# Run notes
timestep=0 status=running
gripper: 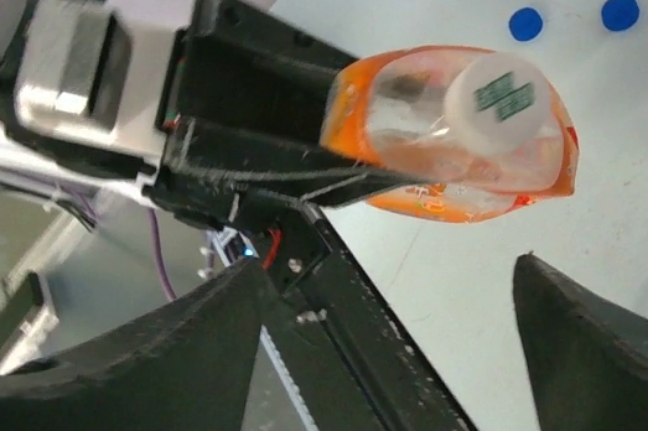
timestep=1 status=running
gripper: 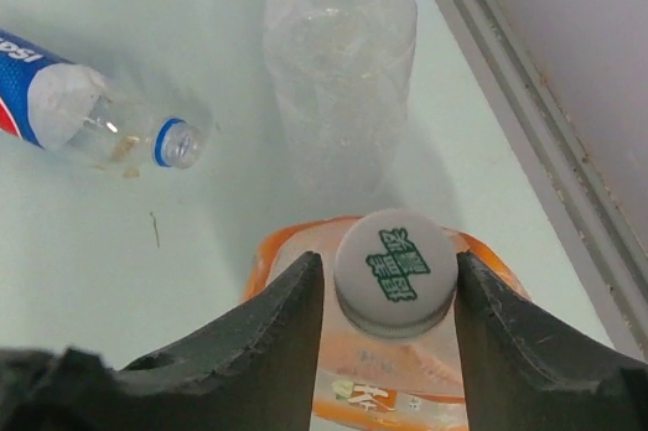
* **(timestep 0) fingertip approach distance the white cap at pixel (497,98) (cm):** 4.4
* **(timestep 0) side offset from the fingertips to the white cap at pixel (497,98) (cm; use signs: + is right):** +3.3
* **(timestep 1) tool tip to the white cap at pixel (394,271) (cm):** 2.9
